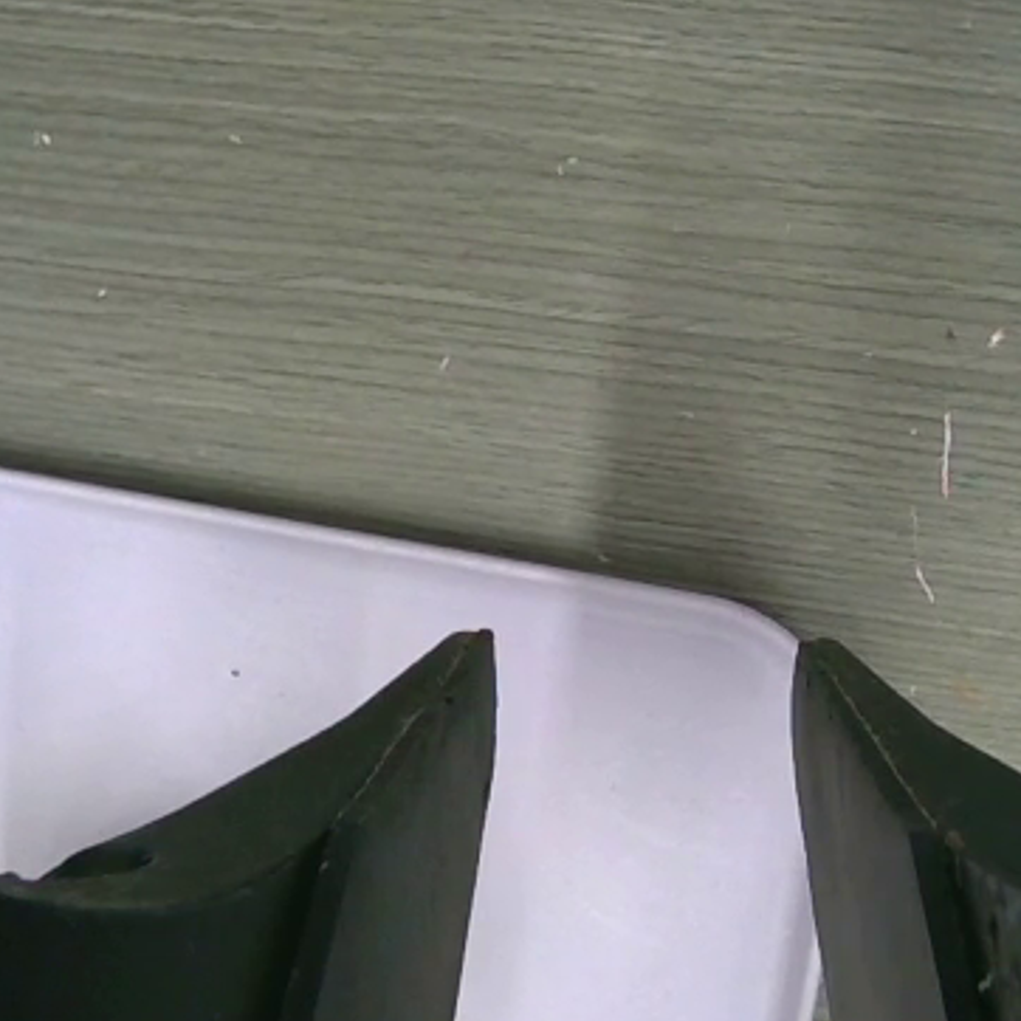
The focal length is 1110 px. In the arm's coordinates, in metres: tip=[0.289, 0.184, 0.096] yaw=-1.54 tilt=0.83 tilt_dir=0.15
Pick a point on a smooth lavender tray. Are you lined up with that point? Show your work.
Smooth lavender tray: pixel (52, 658)
Going straight down, the gripper lands at: (700, 592)
Gap right in the image ≈ -0.149 m
Gap up in the image ≈ -0.016 m
Image right, in the arm's axes = (cos(yaw), sin(yaw)) = (cos(-1.54), sin(-1.54)) = (0.031, -1.000)
Image up, in the arm's axes = (-sin(yaw), cos(yaw)) = (1.000, 0.031)
Move = gap right × image right + gap up × image up = -0.149 × (0.031, -1.000) + (-0.016) × (1.000, 0.031) = (-0.021, 0.149) m
Goal = tip + move = (0.289, 0.184) + (-0.021, 0.149) = (0.268, 0.333) m
Distance to move = √((-0.021)² + 0.149²) = 0.150 m
Lined up (within 0.02 m)? 0.150 ≥ 0.02, so no
